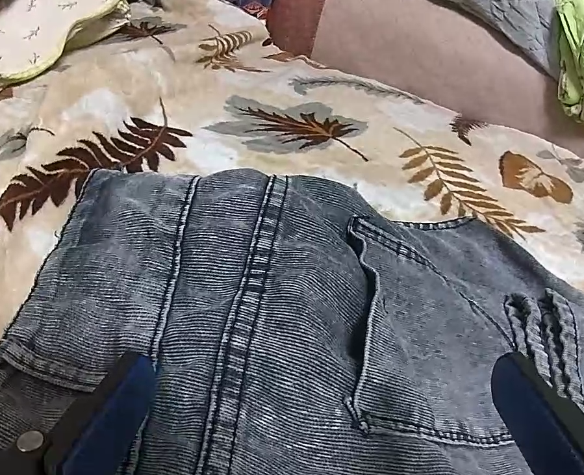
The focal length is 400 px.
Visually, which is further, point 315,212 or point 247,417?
point 315,212

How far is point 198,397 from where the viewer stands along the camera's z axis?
0.395 feet

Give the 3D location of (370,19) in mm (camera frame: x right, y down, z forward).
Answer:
(122, -356, 574)

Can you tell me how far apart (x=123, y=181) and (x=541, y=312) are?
0.850ft

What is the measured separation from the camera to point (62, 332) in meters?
0.13

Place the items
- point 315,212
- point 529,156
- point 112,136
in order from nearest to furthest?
1. point 315,212
2. point 112,136
3. point 529,156

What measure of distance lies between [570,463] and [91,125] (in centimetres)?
30.0

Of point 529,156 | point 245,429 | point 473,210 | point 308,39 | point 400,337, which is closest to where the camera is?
point 245,429

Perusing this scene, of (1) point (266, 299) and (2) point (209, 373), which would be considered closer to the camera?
(2) point (209, 373)

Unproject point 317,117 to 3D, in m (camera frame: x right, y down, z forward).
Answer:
(0.025, -0.121, 0.394)

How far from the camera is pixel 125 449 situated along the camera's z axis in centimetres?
8.3

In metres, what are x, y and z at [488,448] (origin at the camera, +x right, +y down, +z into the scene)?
(0.085, 0.092, 0.142)

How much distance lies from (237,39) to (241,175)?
40.4 centimetres

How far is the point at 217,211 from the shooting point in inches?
6.99

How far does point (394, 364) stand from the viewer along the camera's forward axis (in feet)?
0.49

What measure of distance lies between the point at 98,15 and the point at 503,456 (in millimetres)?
566

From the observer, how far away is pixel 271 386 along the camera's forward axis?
5.01 inches

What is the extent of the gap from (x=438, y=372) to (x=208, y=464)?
0.11 meters

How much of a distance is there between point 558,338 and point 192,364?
0.21 m

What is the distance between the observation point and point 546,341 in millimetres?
200

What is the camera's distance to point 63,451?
6.1cm

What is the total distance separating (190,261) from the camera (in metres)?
0.16

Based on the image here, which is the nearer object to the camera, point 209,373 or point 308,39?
point 209,373
